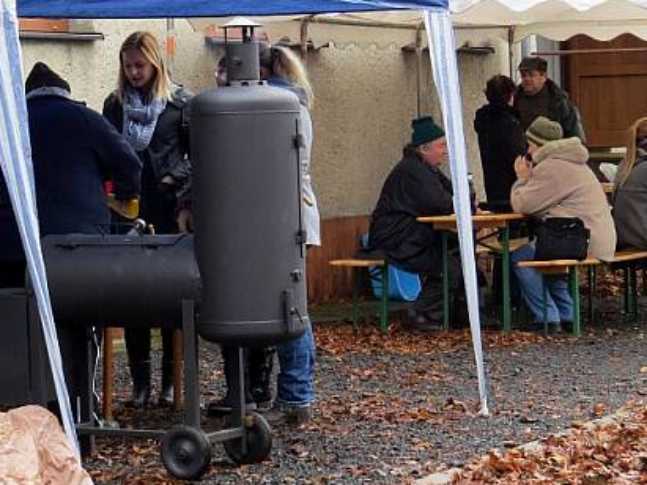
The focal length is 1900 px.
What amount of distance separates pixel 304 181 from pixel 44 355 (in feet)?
5.17

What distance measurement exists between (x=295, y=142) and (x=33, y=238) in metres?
1.39

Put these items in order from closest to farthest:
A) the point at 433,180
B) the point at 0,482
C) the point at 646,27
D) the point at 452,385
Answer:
the point at 0,482, the point at 452,385, the point at 433,180, the point at 646,27

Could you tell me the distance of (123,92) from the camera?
33.0 ft

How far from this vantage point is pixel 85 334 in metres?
8.74

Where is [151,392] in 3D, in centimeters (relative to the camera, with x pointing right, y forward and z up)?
(-96, 1067, -84)

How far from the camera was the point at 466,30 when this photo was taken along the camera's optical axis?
54.5 feet

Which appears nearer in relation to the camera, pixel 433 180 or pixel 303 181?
pixel 303 181

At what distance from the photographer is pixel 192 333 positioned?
8.29m

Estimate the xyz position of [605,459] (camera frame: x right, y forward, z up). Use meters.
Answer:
(1.29, 8.78, -0.99)

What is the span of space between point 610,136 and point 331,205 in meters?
5.66

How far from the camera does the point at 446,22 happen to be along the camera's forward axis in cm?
951

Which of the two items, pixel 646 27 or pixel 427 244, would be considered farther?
pixel 646 27

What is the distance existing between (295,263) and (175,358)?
1.90 metres

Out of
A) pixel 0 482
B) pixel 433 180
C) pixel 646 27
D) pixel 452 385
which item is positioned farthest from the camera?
pixel 646 27

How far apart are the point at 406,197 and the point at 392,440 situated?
4399 millimetres

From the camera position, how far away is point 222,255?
27.2 feet

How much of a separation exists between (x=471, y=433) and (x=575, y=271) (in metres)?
4.19

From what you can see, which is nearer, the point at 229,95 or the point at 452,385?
the point at 229,95

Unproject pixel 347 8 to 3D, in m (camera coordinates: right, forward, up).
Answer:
(0.11, 8.91, 1.10)

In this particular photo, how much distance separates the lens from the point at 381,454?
29.0ft

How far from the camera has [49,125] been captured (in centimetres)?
884

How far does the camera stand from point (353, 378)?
1131cm
